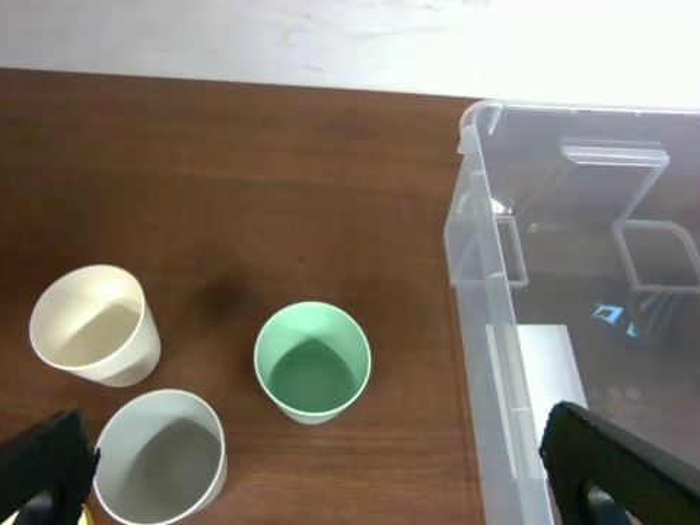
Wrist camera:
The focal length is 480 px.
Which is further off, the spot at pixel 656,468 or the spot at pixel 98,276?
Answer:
the spot at pixel 98,276
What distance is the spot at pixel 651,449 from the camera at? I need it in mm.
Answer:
74 mm
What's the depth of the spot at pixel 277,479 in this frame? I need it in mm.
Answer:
347 mm
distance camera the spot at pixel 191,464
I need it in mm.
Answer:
345 mm
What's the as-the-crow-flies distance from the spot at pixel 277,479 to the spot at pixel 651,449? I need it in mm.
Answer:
319 mm
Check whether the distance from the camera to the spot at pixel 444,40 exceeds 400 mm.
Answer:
yes
